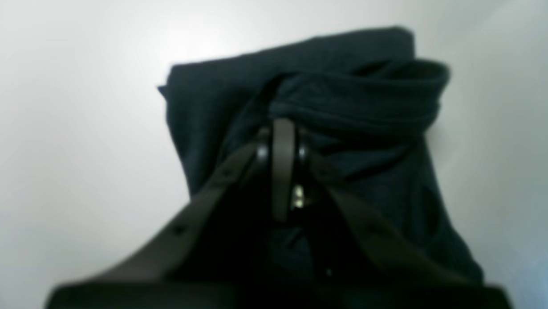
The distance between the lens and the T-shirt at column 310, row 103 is 12.5 cm.
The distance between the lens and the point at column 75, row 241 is 15.3 cm.
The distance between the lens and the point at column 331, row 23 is 15.6 cm.
